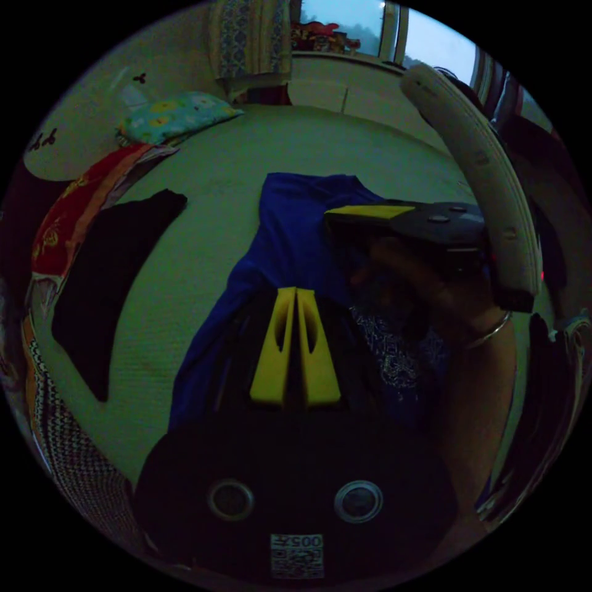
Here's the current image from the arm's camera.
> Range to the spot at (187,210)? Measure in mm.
340 millimeters.
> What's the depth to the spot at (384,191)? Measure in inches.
16.2 inches.
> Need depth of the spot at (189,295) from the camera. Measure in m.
0.264 meters.
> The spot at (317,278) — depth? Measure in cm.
29.0 centimeters.
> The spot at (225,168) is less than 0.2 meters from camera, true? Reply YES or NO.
NO.
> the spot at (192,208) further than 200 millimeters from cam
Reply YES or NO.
YES.
